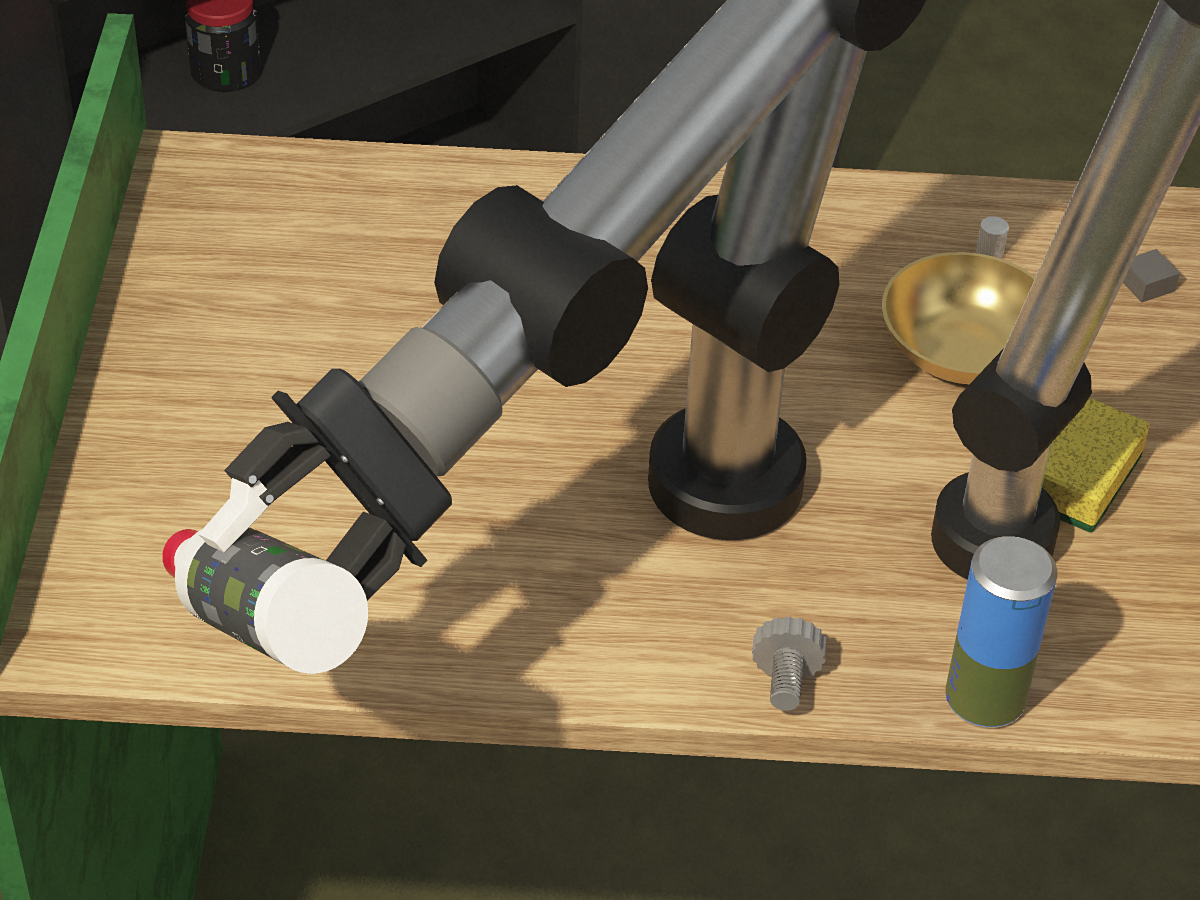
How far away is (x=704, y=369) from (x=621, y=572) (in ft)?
0.512

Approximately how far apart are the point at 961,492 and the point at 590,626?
0.900 ft

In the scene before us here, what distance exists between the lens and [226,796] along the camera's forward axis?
2599 millimetres

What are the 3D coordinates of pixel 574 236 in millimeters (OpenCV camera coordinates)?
(-14, -120, 1422)

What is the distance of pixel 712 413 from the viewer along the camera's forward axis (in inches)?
66.72

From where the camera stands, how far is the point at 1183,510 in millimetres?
1783

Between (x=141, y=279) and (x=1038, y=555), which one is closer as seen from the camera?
(x=1038, y=555)

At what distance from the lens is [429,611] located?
5.562ft

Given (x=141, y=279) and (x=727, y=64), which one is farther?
(x=141, y=279)

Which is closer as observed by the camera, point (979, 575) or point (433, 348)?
point (433, 348)

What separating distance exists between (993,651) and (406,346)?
0.436 metres

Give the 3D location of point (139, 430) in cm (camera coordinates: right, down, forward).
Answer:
(-32.9, -1.4, 180.5)

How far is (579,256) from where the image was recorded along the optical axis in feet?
4.626

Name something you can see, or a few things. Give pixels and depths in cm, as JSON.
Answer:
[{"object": "bottle", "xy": [271, 597], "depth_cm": 129.7}, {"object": "bowl", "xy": [954, 311], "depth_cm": 191.2}]

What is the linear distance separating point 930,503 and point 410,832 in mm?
968

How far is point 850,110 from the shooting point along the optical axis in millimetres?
3426

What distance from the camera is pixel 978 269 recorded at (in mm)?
1909

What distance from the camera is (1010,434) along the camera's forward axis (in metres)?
1.628
